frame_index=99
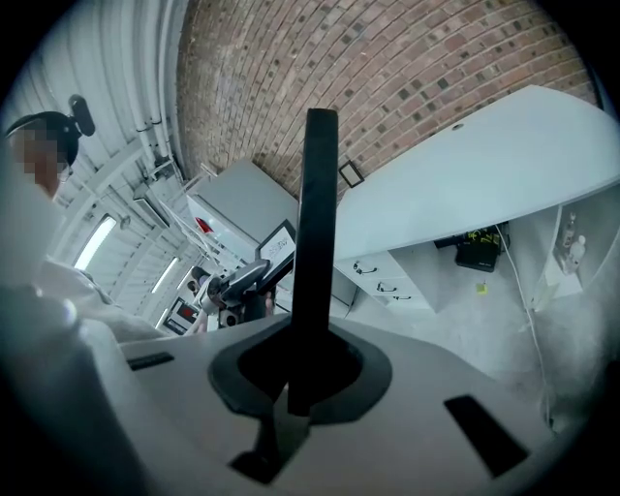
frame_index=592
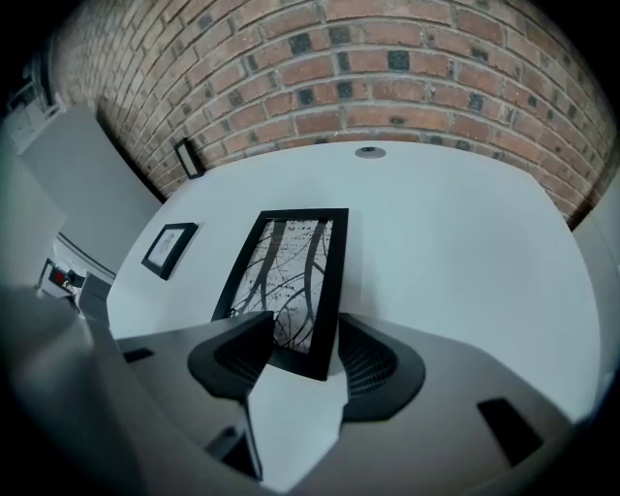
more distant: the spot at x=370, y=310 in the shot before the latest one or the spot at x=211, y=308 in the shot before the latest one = The spot at x=370, y=310 in the shot before the latest one
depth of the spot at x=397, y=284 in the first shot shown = 61.4 cm
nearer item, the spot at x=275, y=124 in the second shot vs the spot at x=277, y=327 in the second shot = The spot at x=277, y=327 in the second shot
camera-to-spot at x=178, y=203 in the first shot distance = 116.0 cm
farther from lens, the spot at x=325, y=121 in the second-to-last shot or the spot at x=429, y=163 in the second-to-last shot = The spot at x=429, y=163 in the second-to-last shot
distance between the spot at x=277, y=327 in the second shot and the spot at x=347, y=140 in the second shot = 39.6 cm
